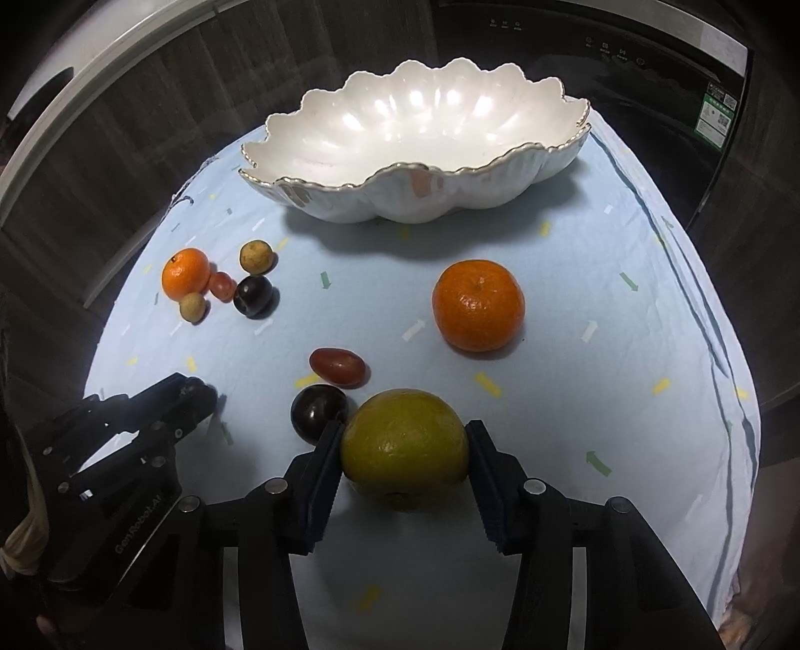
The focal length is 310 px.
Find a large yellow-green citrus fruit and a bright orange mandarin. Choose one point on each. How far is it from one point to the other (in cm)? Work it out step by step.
Large yellow-green citrus fruit: at (405, 445), depth ~ 9.2 cm
Bright orange mandarin: at (478, 305), depth ~ 13.0 cm
Gap in the image plane ~ 5.7 cm
Depth gap = 13.0 - 9.2 = 3.8 cm
Straight-line distance = sqrt(gap in the image plane**2 + depth gap**2) = sqrt(5.7**2 + 3.8**2) = 6.9 cm
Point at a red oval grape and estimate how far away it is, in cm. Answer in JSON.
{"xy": [338, 368], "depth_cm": 14.7}
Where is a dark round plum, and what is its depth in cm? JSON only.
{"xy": [318, 413], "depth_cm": 12.9}
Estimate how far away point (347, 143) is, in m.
0.27
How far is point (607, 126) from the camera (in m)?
0.23
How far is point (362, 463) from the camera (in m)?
0.09
